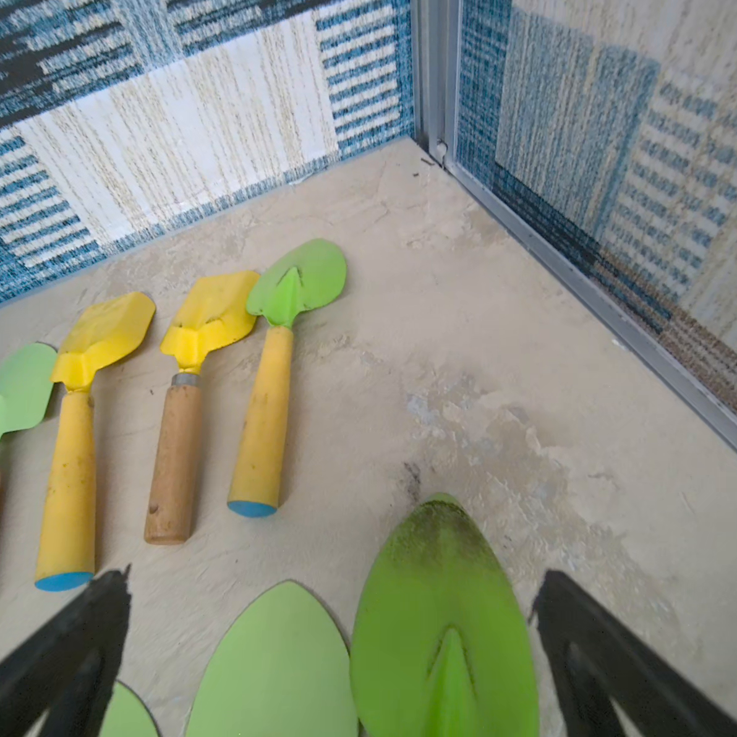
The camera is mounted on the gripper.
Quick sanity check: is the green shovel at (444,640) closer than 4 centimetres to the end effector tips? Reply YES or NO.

NO

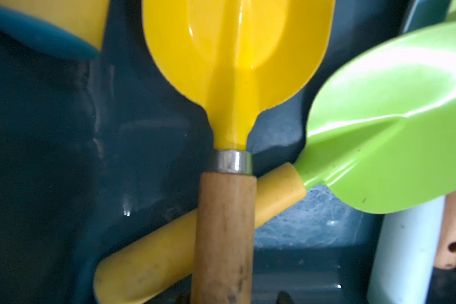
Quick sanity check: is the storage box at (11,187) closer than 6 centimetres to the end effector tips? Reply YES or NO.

NO

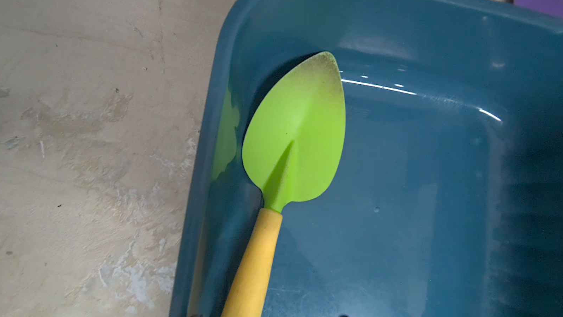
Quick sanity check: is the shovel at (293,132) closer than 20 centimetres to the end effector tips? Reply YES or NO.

YES

